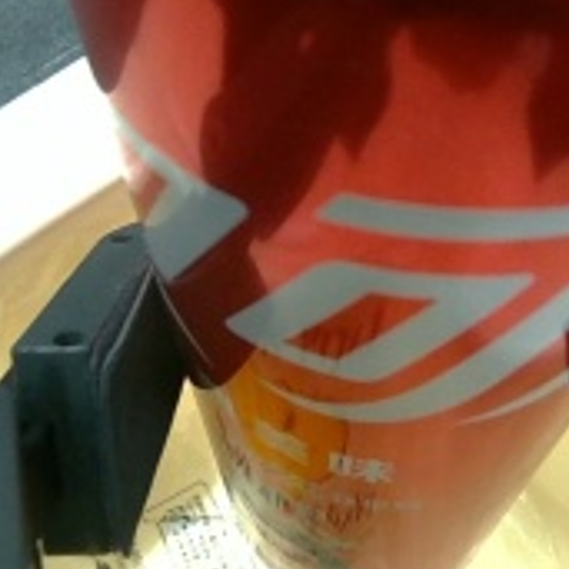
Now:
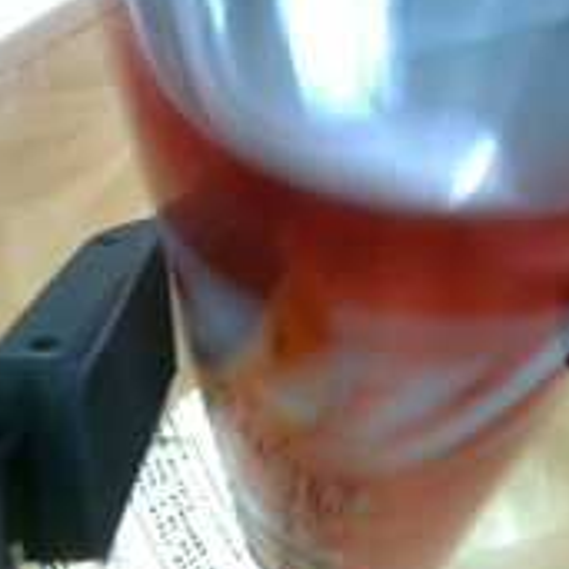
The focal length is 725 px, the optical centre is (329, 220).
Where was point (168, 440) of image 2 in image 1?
[211, 518]
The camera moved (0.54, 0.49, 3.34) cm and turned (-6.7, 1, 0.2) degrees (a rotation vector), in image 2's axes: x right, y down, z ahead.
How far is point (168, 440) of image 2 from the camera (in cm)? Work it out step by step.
Match in image 1: (211, 518)
Lens distortion: small
Corrected for the turn = (211, 518) rotated by (6.7, -1, -0.2) degrees = (204, 424)
Disparity in x = 204 - 168 = 36 px
Pixels from centre = 204 - 329 = -125 px
Depth = (focal length * move right - pixels from centre * move ahead) / disparity = (725 * 0.54 - (-125) * 3.34) / 36 = (391.5 - (-417.5)) / 36 = 809 / 36 = 22.5 cm
